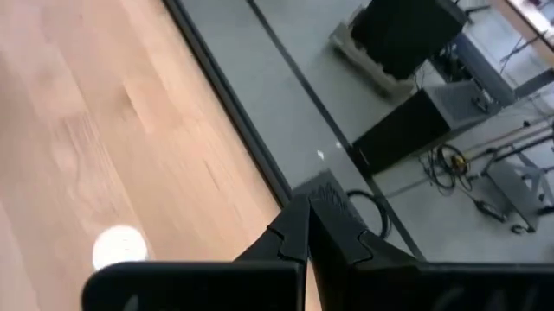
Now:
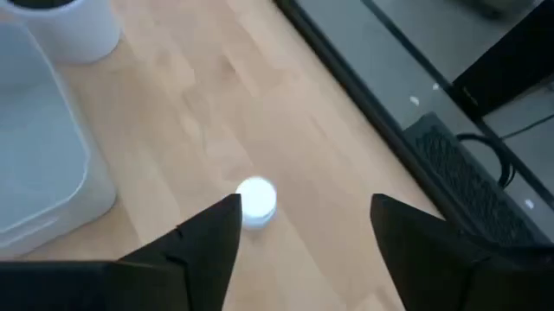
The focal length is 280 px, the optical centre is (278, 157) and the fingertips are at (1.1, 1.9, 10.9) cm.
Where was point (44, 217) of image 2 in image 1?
out of view
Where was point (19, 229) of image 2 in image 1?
out of view
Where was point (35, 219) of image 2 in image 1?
out of view
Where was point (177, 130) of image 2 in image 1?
[43, 159]
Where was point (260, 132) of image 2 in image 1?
[148, 173]
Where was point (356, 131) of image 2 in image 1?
[250, 185]
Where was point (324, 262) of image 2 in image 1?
out of view
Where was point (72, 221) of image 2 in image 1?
out of view
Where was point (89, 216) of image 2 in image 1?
out of view
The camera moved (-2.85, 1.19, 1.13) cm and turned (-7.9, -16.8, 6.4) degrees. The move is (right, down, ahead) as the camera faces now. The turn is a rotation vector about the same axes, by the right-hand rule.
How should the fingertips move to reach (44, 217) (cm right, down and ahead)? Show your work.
Same point in image 1: out of view, so can't triangulate
Estimated depth: about 22.2 cm
Right of the camera: about -18.8 cm
Down from the camera: about 4.9 cm
Offset = (right, down, depth) - fingertips = (-18.8, 4.9, 22.2) - (1.1, 1.9, 10.9) = (-19.9, 3.0, 11.3) cm
Between the fingers? no
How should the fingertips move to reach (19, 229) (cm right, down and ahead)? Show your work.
Same point in image 1: out of view, so can't triangulate
Estimated depth: about 21.7 cm
Right of the camera: about -20.3 cm
Down from the camera: about 5.7 cm
Offset = (right, down, depth) - fingertips = (-20.3, 5.7, 21.7) - (1.1, 1.9, 10.9) = (-21.4, 3.8, 10.8) cm
Between the fingers? no
